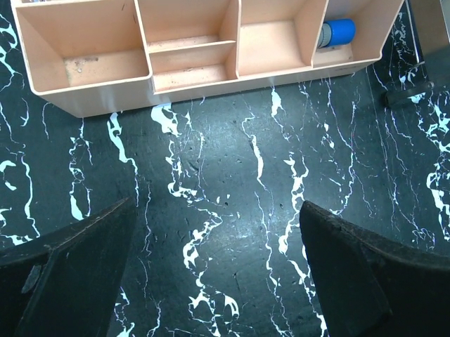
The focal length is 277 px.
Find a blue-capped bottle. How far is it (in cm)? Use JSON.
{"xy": [336, 32], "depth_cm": 29.6}
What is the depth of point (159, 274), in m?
0.291
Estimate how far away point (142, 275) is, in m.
0.288
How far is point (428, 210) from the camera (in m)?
0.350
